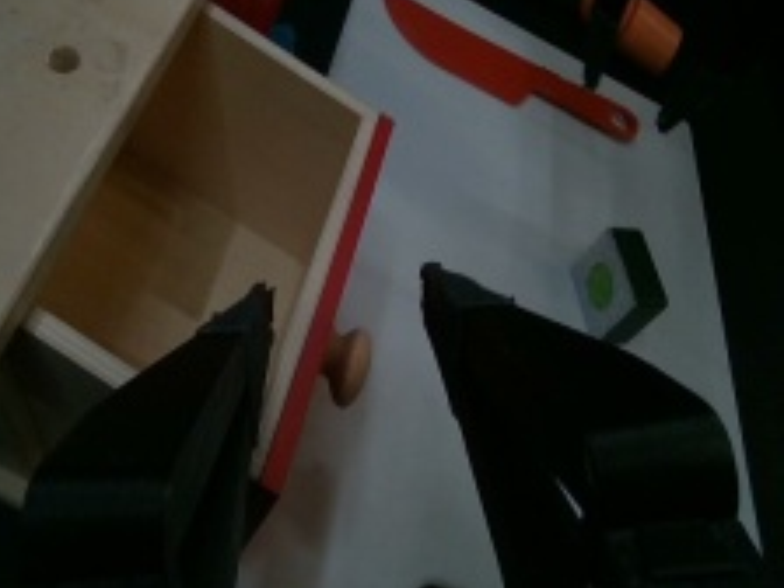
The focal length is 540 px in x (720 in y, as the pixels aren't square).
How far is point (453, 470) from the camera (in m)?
0.233
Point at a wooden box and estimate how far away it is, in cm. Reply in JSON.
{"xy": [47, 96], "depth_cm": 14.1}
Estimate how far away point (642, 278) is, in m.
0.257
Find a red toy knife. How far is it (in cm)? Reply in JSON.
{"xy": [502, 61], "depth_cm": 36.2}
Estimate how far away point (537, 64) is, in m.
0.372
